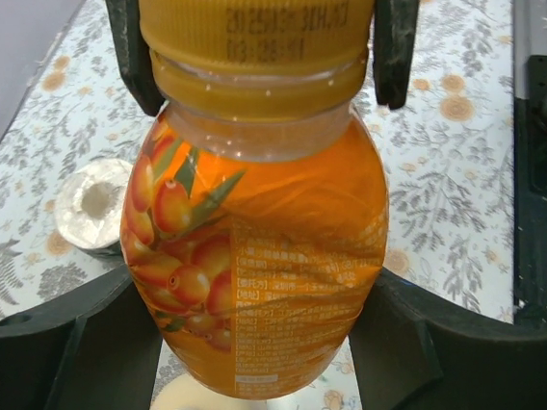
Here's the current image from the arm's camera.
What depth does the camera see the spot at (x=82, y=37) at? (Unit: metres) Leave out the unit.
0.637
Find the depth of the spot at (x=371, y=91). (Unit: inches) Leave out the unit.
20.1
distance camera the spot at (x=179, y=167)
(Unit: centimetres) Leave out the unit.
7.3
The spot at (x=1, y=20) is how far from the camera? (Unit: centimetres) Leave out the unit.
56.7
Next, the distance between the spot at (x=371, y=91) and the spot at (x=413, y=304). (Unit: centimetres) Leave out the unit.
46.8
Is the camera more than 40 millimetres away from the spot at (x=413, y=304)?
yes
